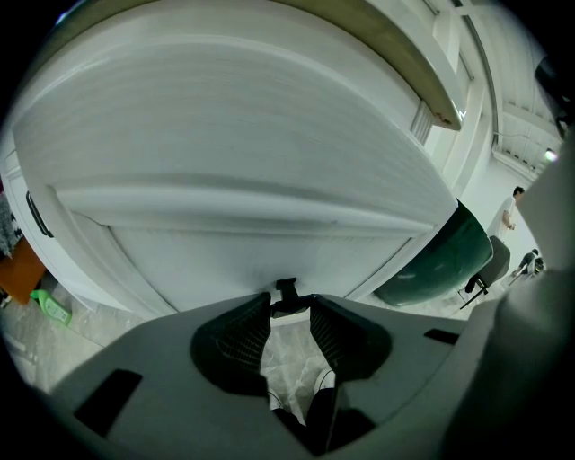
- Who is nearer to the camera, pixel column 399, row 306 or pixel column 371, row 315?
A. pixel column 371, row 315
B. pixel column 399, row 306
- A.
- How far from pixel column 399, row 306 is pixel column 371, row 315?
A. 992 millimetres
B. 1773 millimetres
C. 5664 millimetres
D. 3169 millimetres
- A.
